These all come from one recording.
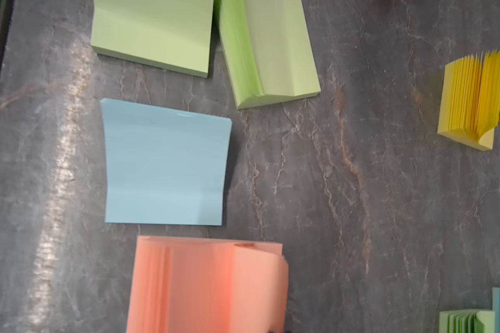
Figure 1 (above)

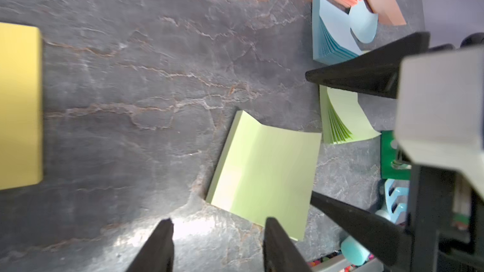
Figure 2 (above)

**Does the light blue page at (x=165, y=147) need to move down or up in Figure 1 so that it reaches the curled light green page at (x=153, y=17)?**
Up

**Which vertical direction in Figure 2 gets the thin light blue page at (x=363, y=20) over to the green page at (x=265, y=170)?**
Down

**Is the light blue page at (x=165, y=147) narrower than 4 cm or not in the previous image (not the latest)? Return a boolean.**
False

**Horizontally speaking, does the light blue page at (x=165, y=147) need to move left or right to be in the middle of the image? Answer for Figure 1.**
Right

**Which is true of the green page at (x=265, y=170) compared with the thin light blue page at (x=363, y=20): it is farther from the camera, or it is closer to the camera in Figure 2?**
Closer

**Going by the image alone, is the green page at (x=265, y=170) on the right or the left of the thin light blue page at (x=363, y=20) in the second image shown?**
Left

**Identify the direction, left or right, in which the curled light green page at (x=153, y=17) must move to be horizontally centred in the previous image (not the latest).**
Right

